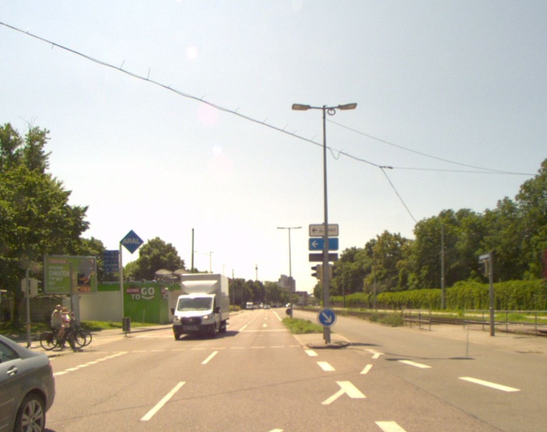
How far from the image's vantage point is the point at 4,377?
4.40 metres

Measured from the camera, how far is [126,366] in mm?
12235

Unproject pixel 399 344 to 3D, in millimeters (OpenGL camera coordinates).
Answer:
(4730, -4853, -16644)

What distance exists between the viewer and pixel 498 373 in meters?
9.74

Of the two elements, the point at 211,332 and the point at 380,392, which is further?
the point at 211,332

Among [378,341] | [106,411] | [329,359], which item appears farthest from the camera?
[378,341]

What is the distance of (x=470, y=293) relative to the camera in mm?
47217

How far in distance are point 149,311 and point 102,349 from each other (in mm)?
23200

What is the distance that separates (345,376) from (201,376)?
11.0 feet

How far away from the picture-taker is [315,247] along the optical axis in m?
18.7

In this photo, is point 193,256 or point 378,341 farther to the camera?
point 193,256

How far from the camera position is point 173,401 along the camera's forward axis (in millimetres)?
7389

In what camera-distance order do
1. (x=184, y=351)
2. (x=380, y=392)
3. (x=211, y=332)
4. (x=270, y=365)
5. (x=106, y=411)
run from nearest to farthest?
1. (x=106, y=411)
2. (x=380, y=392)
3. (x=270, y=365)
4. (x=184, y=351)
5. (x=211, y=332)

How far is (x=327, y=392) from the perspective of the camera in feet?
25.8

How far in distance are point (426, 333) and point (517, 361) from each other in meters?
10.5

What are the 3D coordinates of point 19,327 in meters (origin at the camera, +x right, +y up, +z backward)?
(-18.23, -7.94, -30.87)

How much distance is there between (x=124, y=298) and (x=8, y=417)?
3473 centimetres

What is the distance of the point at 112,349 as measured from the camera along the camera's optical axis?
59.1 ft

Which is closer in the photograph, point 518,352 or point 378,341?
point 518,352

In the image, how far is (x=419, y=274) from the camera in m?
68.6

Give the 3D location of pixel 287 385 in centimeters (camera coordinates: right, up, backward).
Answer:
(27, -335, -853)

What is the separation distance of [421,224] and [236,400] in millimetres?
67018

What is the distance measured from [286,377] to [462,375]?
3.82m
